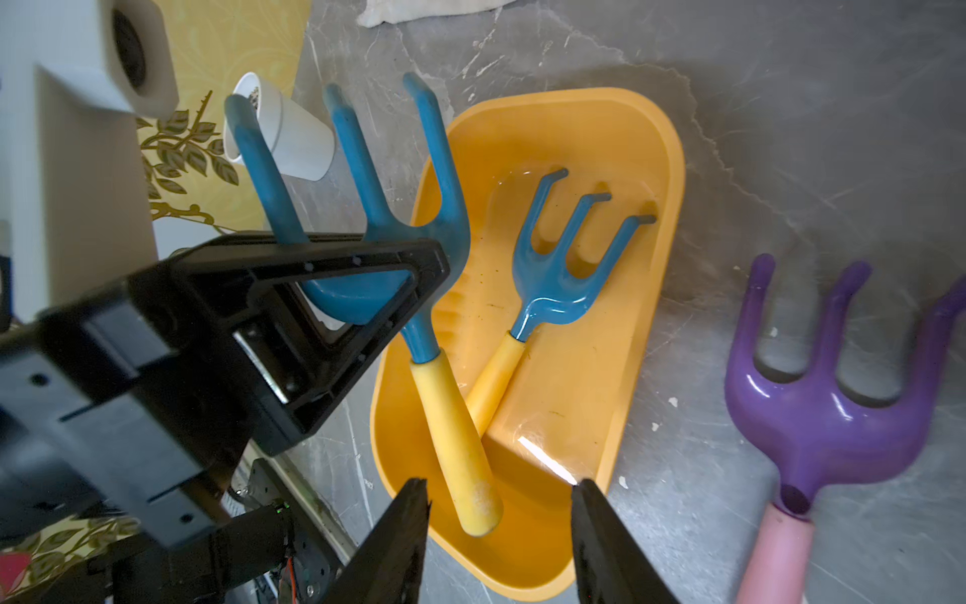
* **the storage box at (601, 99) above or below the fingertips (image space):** Above.
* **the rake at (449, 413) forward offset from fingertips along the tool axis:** 2.1 inches.
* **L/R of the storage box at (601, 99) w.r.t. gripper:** Right.
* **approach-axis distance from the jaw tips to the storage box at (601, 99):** 5.1 inches.
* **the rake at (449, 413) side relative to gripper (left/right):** Left.
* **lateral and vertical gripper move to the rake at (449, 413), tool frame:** Left by 0.8 inches, then down by 0.8 inches.
